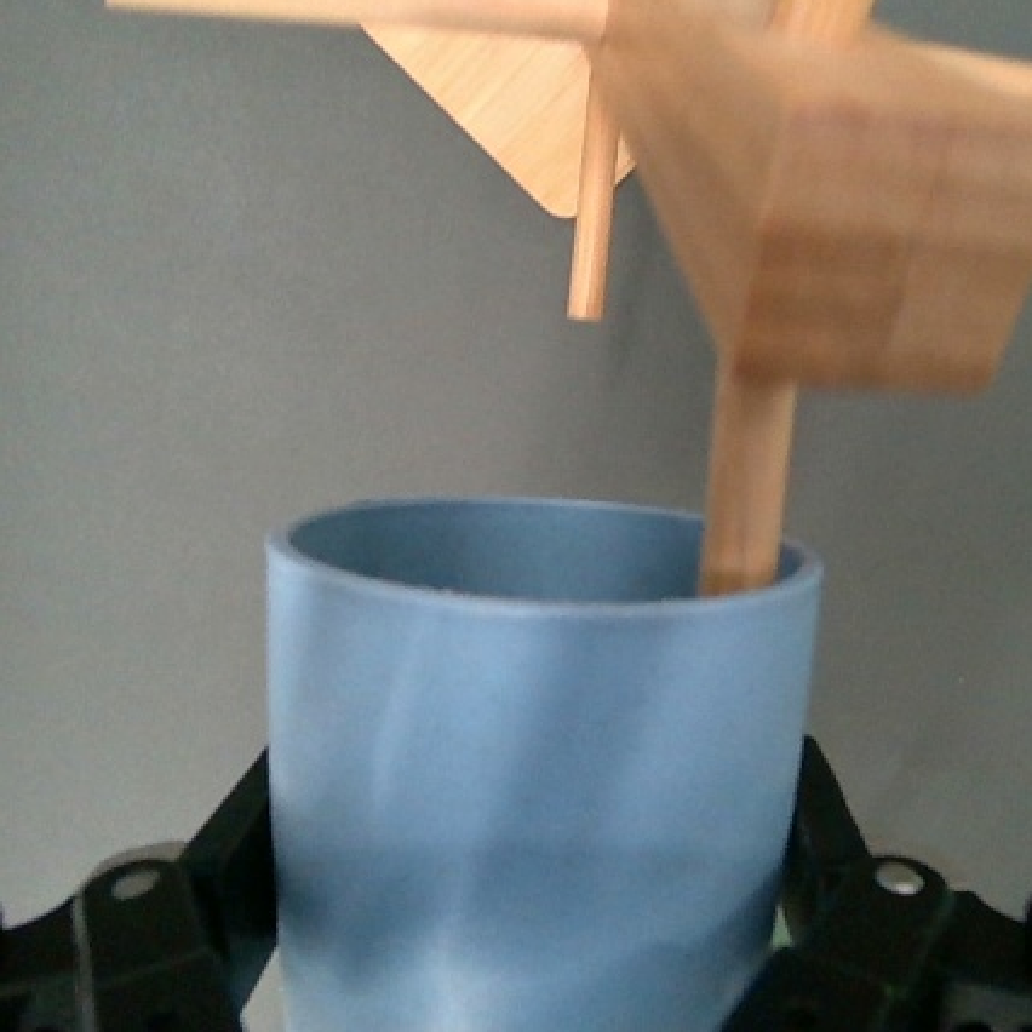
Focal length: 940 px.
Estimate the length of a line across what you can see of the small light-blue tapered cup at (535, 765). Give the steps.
Real size ~ 6.5 cm
Endpoints: (270, 765), (795, 765)
Apparent size = 795 - 270 = 525 px
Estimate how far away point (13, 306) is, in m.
0.429
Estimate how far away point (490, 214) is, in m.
0.423
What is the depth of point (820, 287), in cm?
8.0
